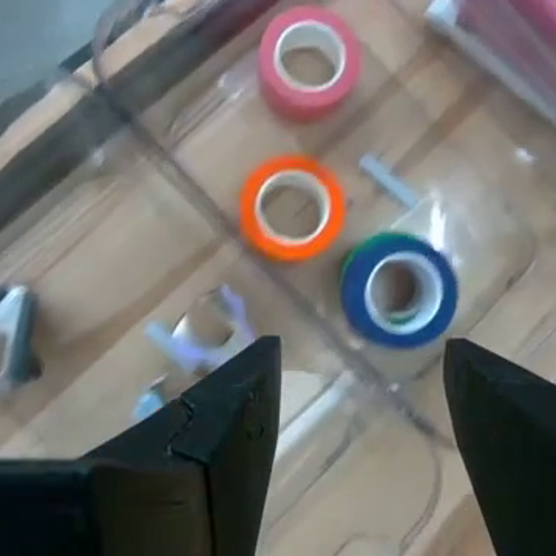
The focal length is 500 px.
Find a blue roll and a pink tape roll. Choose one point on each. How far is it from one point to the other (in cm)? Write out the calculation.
Blue roll: pixel (400, 249), depth ≈ 27.1 cm
Pink tape roll: pixel (305, 28), depth ≈ 29.8 cm
Gap in the image plane ≈ 14.4 cm
Depth gap = 29.8 - 27.1 = 2.7 cm
Distance = sqrt(gap in the image plane^2 + depth gap^2) = sqrt(14.4^2 + 2.7^2) = 14.7 cm
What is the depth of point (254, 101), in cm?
31.7
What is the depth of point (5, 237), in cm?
29.1
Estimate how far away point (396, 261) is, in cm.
27.5
